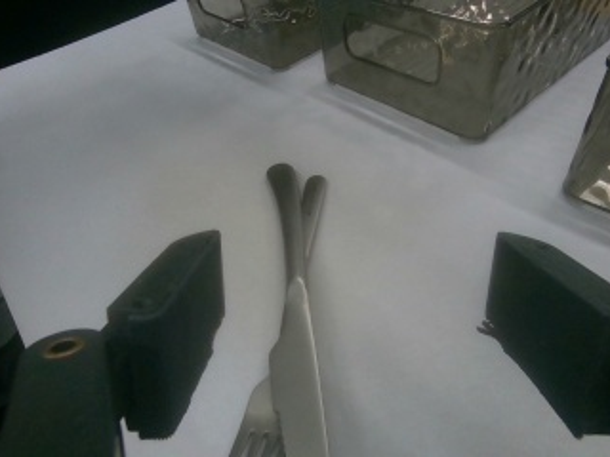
Estimate depth: the metal knife at (298, 351). Looks like 17.6 centimetres.
What's the additional depth of the surface at (233, 153) compared with the surface at (197, 360)? The gap is 21.5 centimetres.
The surface at (52, 99) farther than the surface at (443, 176) by? By about 14.5 centimetres.
How far back from the lens is the surface at (153, 139)? 32.8 centimetres.
